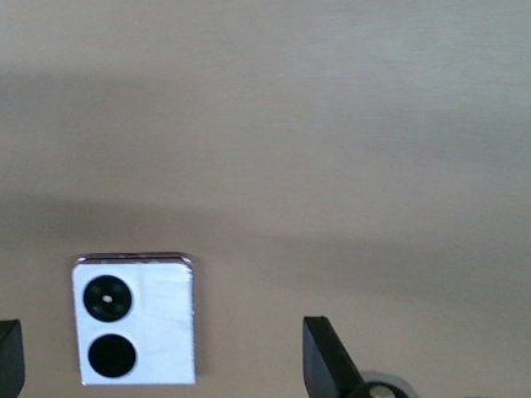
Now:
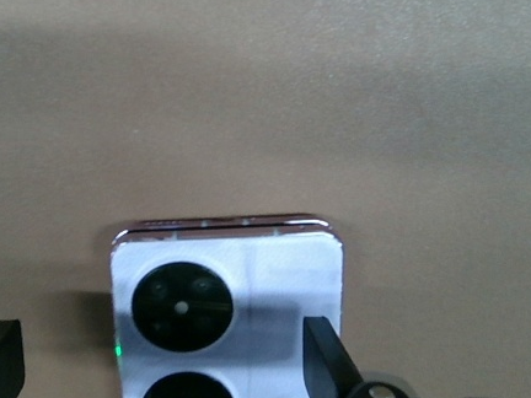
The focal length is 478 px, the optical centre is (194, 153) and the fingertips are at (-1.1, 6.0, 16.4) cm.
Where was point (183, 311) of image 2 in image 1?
[108, 301]
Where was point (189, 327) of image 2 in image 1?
[112, 309]
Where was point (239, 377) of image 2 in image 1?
[138, 338]
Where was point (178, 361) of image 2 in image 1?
[107, 328]
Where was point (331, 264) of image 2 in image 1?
[183, 279]
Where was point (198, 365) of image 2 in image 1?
[117, 330]
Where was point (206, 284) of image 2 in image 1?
[119, 287]
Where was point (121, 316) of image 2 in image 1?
[77, 302]
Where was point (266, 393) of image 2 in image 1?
[153, 348]
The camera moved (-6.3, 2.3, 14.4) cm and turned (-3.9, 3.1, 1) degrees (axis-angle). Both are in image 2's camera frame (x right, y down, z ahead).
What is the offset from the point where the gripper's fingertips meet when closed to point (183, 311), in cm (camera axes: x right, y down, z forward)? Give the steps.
In image 1: (108, 301)
Lens distortion: small
Corrected for the turn = (108, 301) rotated by (3.9, -3.1, -1) degrees = (85, 269)
Shift in x = 85 - 183 = -98 px
Pixels from centre = 85 - 194 = -109 px
Depth = (focal length * move right - pixels from centre * move ahead) / shift = (478 * (-6.3) - (-109) * 14.4) / (-98) = (-3011.4 - (-1569.6)) / (-98) = -1441.8 / (-98) = 14.7 cm
Right of the camera = (x - centre x) * depth / focal length = (183 - 194) * 14.7 / 478 = -0.3 cm
Down from the camera = (y - centre y) * depth / focal length = (311 - 153) * 14.7 / 478 = 4.9 cm
Offset = (right, down, depth) - fingertips = (-0.3, 4.9, 14.7) - (-1.1, 6.0, 16.4) = (0.8, -1.1, -1.7) cm
If I closed now, would that point be between the fingertips? maybe
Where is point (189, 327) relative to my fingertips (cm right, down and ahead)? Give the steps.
In image 1: (112, 309)
Lens distortion: small
Corrected for the turn = (112, 309) rotated by (3.9, -3.1, -1) degrees = (89, 277)
Shift in x = 89 - 189 = -100 px
Pixels from centre = 89 - 194 = -105 px
Depth = (focal length * move right - pixels from centre * move ahead) / shift = (478 * (-6.3) - (-105) * 14.4) / (-100) = (-3011.4 - (-1512)) / (-100) = -1499.4 / (-100) = 15.0 cm
Right of the camera = (x - centre x) * depth / focal length = (189 - 194) * 15.0 / 478 = -0.2 cm
Down from the camera = (y - centre y) * depth / focal length = (327 - 153) * 15.0 / 478 = 5.5 cm
Offset = (right, down, depth) - fingertips = (-0.2, 5.5, 15.0) - (-1.1, 6.0, 16.4) = (0.9, -0.5, -1.4) cm
If I closed now, would that point be between the fingertips? yes
